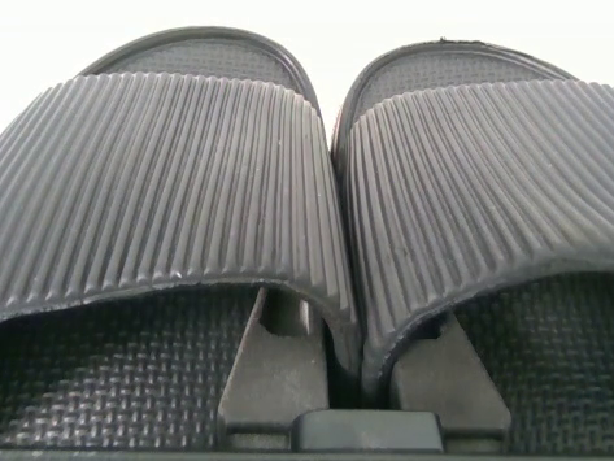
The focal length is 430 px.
Point x=214, y=16 — depth?
Answer: ~0.362 metres
Point x=60, y=44 — depth?
Answer: ~0.376 metres
Point x=251, y=22 — depth?
Answer: ~0.356 metres
Point x=13, y=87 — depth?
Answer: ~0.352 metres
Measure how far point x=214, y=16 and point x=13, y=87 are from each other.
Answer: ~0.178 metres
